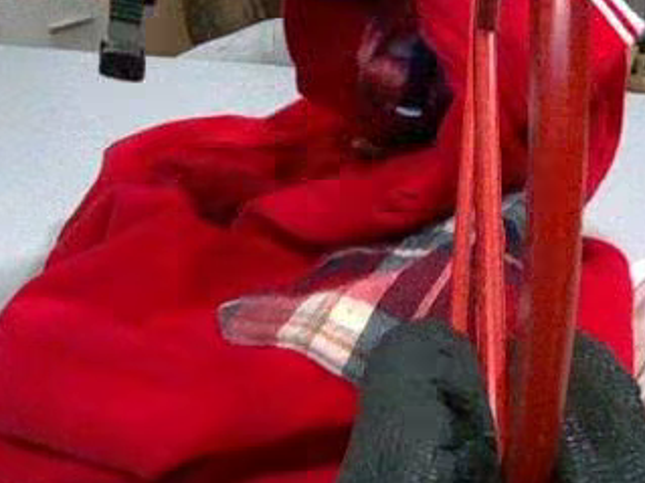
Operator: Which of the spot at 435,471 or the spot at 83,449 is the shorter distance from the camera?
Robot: The spot at 435,471.
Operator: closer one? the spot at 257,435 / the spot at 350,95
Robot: The spot at 257,435.
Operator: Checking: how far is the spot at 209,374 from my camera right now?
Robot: 21.3 cm.
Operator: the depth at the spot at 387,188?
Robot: 25.8 cm.
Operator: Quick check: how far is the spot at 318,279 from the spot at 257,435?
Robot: 5.5 cm.
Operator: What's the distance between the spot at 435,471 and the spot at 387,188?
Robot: 20.1 cm.
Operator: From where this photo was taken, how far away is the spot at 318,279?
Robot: 24.2 cm.
